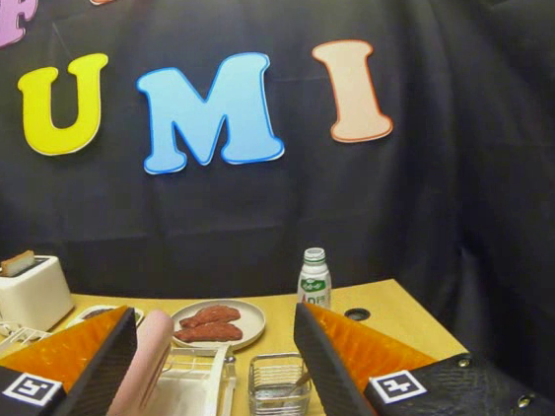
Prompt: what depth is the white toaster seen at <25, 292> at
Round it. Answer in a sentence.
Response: The distance between the camera and the white toaster seen at <25, 292> comes out to 50 centimeters.

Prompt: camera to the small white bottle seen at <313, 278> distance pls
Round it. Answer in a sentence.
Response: From the lens, the small white bottle seen at <313, 278> is about 55 centimeters away.

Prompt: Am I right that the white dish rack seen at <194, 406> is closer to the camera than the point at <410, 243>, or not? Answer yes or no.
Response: yes

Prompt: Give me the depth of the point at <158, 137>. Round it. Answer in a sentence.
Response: Looking through the camera, the point at <158, 137> is about 76 centimeters away.

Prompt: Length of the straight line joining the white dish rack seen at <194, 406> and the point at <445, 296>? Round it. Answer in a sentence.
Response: In the real scene, the white dish rack seen at <194, 406> and the point at <445, 296> are separated by 78 centimeters, point to point.

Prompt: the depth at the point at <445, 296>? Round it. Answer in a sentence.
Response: Along the camera's viewing axis, the point at <445, 296> is 86 centimeters out.

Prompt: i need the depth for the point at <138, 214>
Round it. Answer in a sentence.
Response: The point at <138, 214> appears at a camera distance of 79 centimeters.

